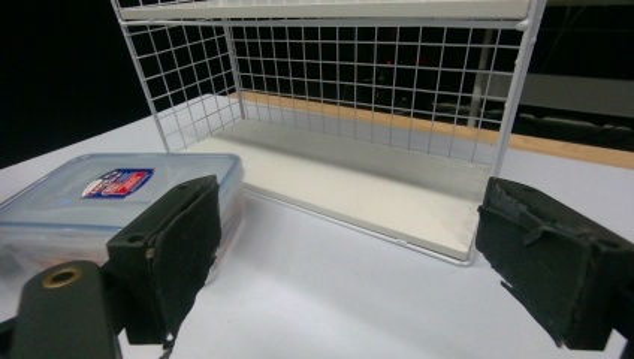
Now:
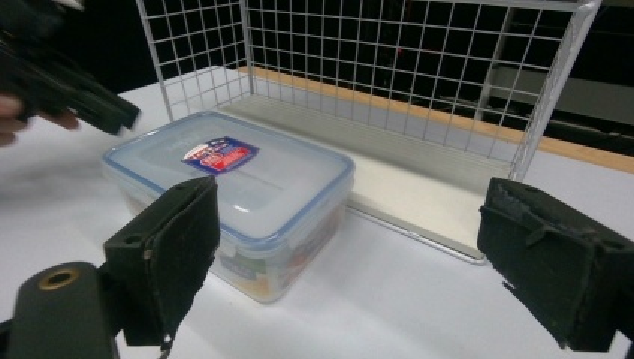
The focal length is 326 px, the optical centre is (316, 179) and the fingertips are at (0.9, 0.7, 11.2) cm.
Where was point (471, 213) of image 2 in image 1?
[457, 217]
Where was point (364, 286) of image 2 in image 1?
[353, 294]
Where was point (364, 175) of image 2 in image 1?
[352, 189]
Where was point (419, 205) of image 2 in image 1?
[405, 213]
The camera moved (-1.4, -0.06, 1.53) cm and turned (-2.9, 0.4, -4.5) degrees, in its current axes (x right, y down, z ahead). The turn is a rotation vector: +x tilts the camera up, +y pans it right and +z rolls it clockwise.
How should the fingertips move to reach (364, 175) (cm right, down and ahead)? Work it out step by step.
Same point in image 1: (352, 189)
Lens distortion: small
With the camera's turn undone = (352, 189) rotated by (2.9, -0.4, 4.5) degrees = (349, 175)
Shift in x = 349 - 364 = -15 px
Pixels from centre = 349 - 316 = 33 px
Depth = (focal length × move right - pixels from centre × move ahead) / shift = (326 × (-1.4) - 33 × 1.53) / (-15) = (-456.4 - 50.49) / (-15) = -506.89 / (-15) = 33.8 cm
Right of the camera = (x - centre x) × depth / focal length = (364 - 316) × 33.8 / 326 = 5.0 cm
Down from the camera = (y - centre y) × depth / focal length = (175 - 179) × 33.8 / 326 = -0.4 cm
From the fingertips = (right, down, depth) - fingertips = (5.0, -0.4, 33.8) - (0.9, 0.7, 11.2) = (4.1, -1.1, 22.6) cm
Would closing now pinch that exact spot? no
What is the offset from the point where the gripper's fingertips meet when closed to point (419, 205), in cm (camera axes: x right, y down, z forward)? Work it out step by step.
Same point in image 1: (405, 213)
Lens distortion: small
With the camera's turn undone = (405, 213) rotated by (2.9, -0.4, 4.5) degrees = (400, 203)
Shift in x = 400 - 419 = -19 px
Pixels from centre = 400 - 316 = 84 px
Depth = (focal length × move right - pixels from centre × move ahead) / shift = (326 × (-1.4) - 84 × 1.53) / (-19) = (-456.4 - 128.52) / (-19) = -584.92 / (-19) = 30.8 cm
Right of the camera = (x - centre x) × depth / focal length = (419 - 316) × 30.8 / 326 = 9.7 cm
Down from the camera = (y - centre y) × depth / focal length = (205 - 179) × 30.8 / 326 = 2.5 cm
From the fingertips = (right, down, depth) - fingertips = (9.7, 2.5, 30.8) - (0.9, 0.7, 11.2) = (8.8, 1.8, 19.6) cm
Would closing now pinch that exact spot? no
